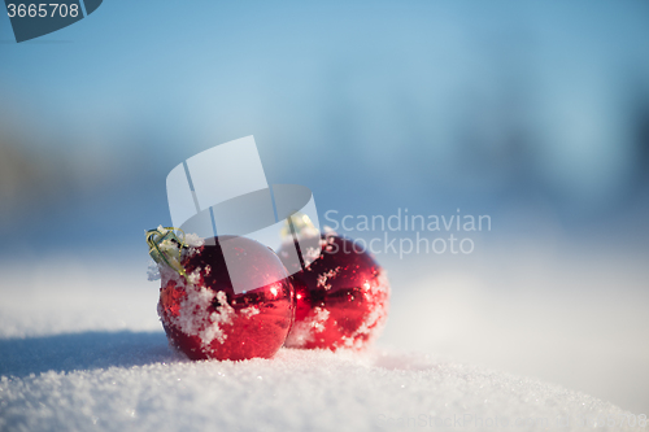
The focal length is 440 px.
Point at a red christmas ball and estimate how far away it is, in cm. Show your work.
Position in the image: (225, 308)
Endpoints: (160, 300), (293, 304)
Size in pixels = sqrt((293 - 160)^2 + (304 - 300)^2) = 133 px
Real size ≈ 5.6 cm
Distance = focal length * real size / size in pixels = 440 * 5.6 / 133 = 18.5 cm
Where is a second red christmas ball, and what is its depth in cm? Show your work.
Position in the image: (339, 299)
Endpoints: (322, 347), (356, 244)
Size in pixels = sqrt((356 - 322)^2 + (347 - 244)^2) = 108 px
Real size ≈ 5.4 cm
Distance = focal length * real size / size in pixels = 440 * 5.4 / 108 = 22.0 cm
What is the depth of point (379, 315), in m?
0.230
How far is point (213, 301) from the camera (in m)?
0.183
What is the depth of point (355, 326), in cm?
22.5
